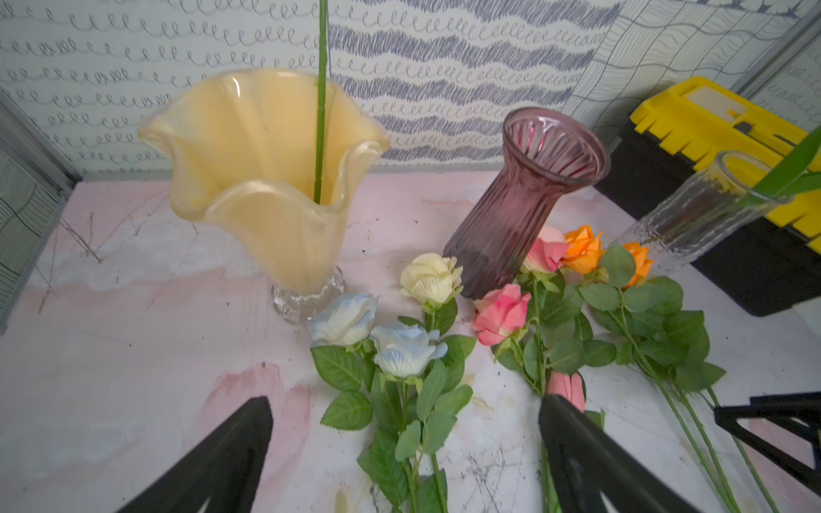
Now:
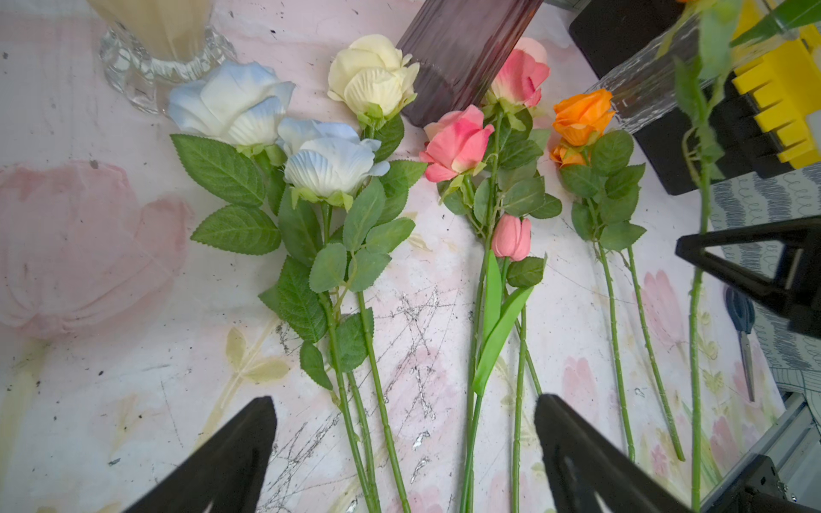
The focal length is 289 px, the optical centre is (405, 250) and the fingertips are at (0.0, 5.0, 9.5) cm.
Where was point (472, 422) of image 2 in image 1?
out of view
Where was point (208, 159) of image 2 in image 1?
[329, 360]
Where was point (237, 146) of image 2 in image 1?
[346, 347]
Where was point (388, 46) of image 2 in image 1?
[439, 259]
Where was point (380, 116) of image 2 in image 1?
[437, 305]
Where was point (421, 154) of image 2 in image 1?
[473, 323]
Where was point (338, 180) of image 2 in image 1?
[411, 368]
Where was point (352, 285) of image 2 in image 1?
[426, 448]
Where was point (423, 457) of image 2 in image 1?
out of view
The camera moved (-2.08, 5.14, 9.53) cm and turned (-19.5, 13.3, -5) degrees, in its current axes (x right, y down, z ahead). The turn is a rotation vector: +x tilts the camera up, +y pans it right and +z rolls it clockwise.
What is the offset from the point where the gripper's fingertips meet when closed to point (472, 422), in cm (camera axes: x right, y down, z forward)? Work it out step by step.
Same point in image 1: out of view, so can't triangulate
Estimated depth ≈ 25.0 cm
Right of the camera ≈ 5.8 cm
Down from the camera ≈ 14.0 cm
Offset = (right, down, depth) - fingertips = (5.8, 14.0, 25.0) - (0.0, 5.0, 9.5) = (5.8, 9.0, 15.5) cm
Between the fingers? no
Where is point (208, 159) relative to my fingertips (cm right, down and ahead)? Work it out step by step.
Same point in image 1: (329, 360)
Lens distortion: small, but non-square pixels can throw off triangulation
Estimated depth ≈ 19.0 cm
Right of the camera ≈ -13.0 cm
Down from the camera ≈ -5.6 cm
Offset = (right, down, depth) - fingertips = (-13.0, -5.6, 19.0) - (0.0, 5.0, 9.5) = (-13.0, -10.6, 9.5) cm
Between the fingers? no
